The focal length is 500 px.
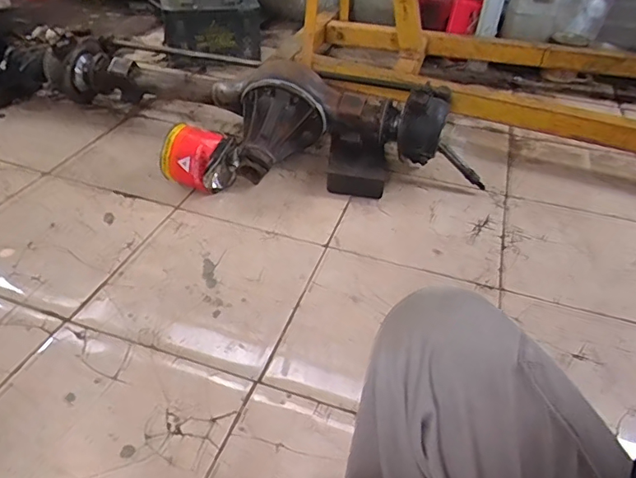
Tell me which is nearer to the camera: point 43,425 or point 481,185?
point 43,425

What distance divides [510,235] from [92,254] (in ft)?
3.305

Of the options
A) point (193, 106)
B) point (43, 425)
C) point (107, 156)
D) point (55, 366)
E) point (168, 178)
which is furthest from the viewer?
point (193, 106)

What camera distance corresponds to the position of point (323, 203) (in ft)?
4.361

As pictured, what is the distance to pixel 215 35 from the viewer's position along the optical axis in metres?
1.899

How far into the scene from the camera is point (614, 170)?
1.509 m

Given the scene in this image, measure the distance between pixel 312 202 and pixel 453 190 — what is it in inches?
16.35

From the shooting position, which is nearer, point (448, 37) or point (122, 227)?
point (122, 227)

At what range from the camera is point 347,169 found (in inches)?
54.05

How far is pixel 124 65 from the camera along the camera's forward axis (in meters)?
1.519

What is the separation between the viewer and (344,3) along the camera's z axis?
2081mm

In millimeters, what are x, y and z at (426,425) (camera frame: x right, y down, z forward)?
(86, 148, 396)

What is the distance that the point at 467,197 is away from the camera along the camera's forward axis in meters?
1.390

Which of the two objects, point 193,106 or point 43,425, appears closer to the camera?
point 43,425

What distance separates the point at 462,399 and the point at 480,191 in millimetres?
1096

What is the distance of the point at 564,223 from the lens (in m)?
1.280

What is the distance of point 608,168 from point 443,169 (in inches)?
20.17

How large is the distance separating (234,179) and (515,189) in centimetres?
79.0

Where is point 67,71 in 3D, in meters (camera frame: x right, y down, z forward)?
(-0.766, -0.511, 1.519)

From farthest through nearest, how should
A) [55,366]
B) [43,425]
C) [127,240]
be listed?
[127,240] → [55,366] → [43,425]

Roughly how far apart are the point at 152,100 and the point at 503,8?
1289 mm

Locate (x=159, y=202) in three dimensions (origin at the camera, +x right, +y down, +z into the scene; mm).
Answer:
(-416, -96, 1302)

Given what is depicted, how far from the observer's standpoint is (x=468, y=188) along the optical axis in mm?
1409
